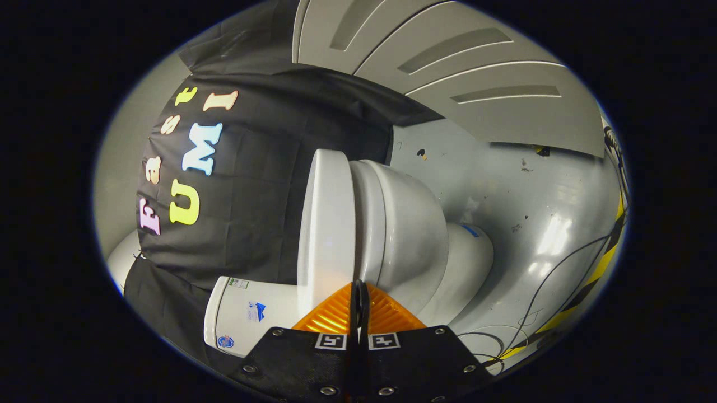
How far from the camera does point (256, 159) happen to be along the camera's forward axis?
0.844m

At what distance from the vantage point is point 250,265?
3.056 ft

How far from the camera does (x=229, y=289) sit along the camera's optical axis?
361mm

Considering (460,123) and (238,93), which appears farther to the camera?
(238,93)

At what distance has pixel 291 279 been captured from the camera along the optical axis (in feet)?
3.363

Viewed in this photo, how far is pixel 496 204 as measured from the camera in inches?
15.25

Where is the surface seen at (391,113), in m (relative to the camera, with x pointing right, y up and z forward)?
(0.147, 0.589, 0.862)

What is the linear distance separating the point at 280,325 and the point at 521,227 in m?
0.633

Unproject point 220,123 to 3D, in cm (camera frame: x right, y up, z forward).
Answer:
(-85.7, 58.4, 72.5)

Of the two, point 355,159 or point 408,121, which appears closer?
point 408,121

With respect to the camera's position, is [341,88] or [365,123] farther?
[365,123]

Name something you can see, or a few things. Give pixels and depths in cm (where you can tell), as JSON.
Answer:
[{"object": "tank", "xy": [249, 313], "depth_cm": 31.4}, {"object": "grey floor", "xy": [532, 212]}, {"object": "lid", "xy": [326, 224]}, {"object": "toilet", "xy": [403, 235]}]

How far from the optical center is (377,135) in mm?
999

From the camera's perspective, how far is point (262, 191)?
0.891m

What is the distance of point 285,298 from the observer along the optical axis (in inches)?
16.38

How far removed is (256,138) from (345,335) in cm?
108.0

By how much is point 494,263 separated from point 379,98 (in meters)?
0.960

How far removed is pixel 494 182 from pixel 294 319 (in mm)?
655
